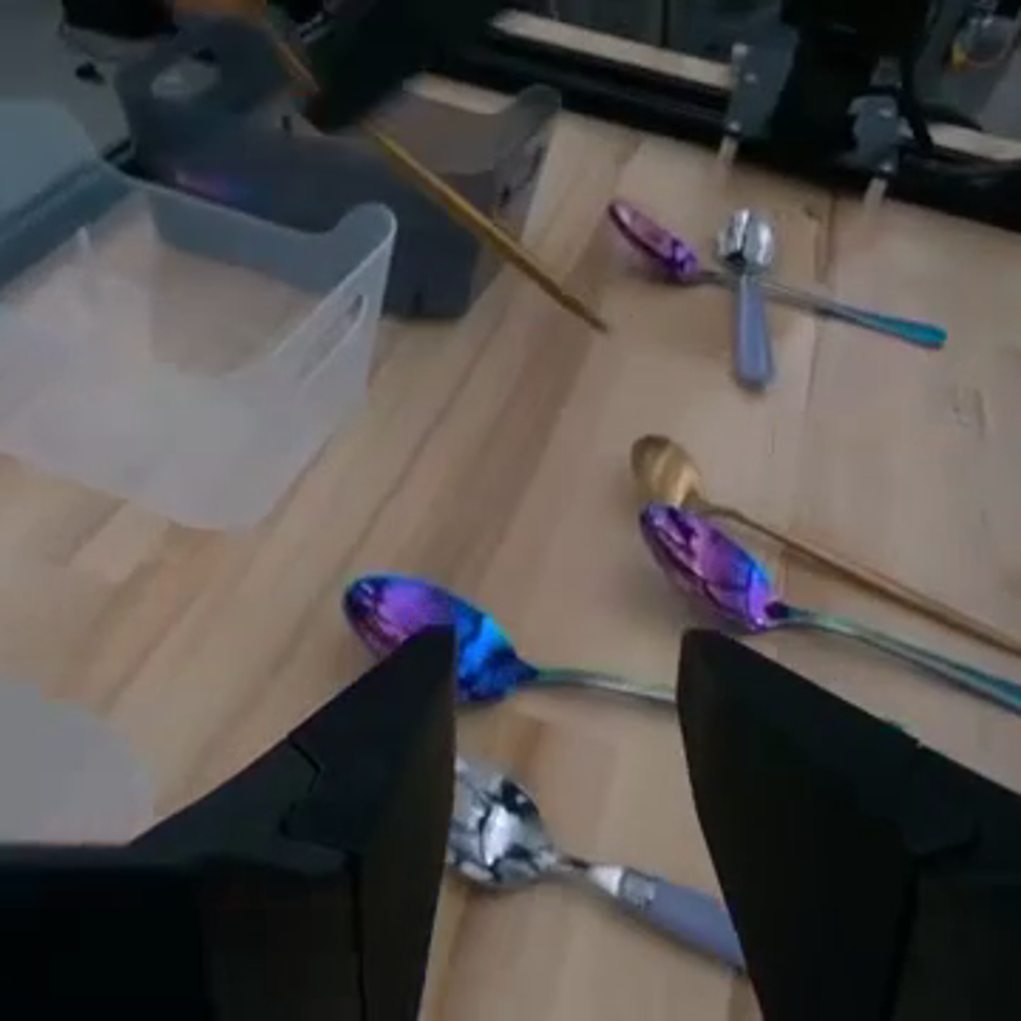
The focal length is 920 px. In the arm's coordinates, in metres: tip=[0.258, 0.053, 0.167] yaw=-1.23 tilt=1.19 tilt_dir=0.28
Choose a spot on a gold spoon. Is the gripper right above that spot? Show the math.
Gold spoon: pixel (667, 472)
Where the gripper would land: below the picture
Gap right in the picture ≈ 0.082 m
Gap up in the picture ≈ 0.231 m
Picture right, in the arm's axes = (cos(yaw), sin(yaw)) = (cos(-1.23), sin(-1.23)) = (0.334, -0.942)
Picture up, in the arm's axes = (-sin(yaw), cos(yaw)) = (0.942, 0.334)
Move = gap right × picture right + gap up × picture up = 0.082 × (0.334, -0.942) + 0.231 × (0.942, 0.334) = (0.245, 0.000) m
New position = tip + move = (0.258, 0.053) + (0.245, 0.000) = (0.503, 0.053) m
Distance to move = √(0.245² + 0.000²) = 0.245 m
Lined up (within 0.02 m)? 0.245 ≥ 0.02, so no
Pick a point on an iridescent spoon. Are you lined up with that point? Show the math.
Iridescent spoon: pixel (704, 562)
Where the gripper would land: below the picture
Gap right in the picture ≈ 0.088 m
Gap up in the picture ≈ 0.176 m
Picture right, in the arm's axes = (cos(yaw), sin(yaw)) = (cos(-1.23), sin(-1.23)) = (0.334, -0.942)
Picture up, in the arm's axes = (-sin(yaw), cos(yaw)) = (0.942, 0.334)
Move = gap right × picture right + gap up × picture up = 0.088 × (0.334, -0.942) + 0.176 × (0.942, 0.334) = (0.195, -0.024) m
New position = tip + move = (0.258, 0.053) + (0.195, -0.024) = (0.453, 0.029) m
Distance to move = √(0.195² + (-0.024)²) = 0.196 m
Lined up (within 0.02 m)? 0.196 ≥ 0.02, so no
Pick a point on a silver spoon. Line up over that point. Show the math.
Silver spoon: pixel (503, 852)
Where the gripper would land: below the picture
Gap right in the picture ≈ 0.014 m
Gap up in the picture ≈ 0.066 m
Picture right, in the arm's axes = (cos(yaw), sin(yaw)) = (cos(-1.23), sin(-1.23)) = (0.334, -0.942)
Picture up, in the arm's axes = (-sin(yaw), cos(yaw)) = (0.942, 0.334)
Move = gap right × picture right + gap up × picture up = 0.014 × (0.334, -0.942) + 0.066 × (0.942, 0.334) = (0.067, 0.009) m
New position = tip + move = (0.258, 0.053) + (0.067, 0.009) = (0.325, 0.062) m
Distance to move = √(0.067² + 0.009²) = 0.068 m
Lined up already (within 0.02 m)? 0.068 ≥ 0.02, so no
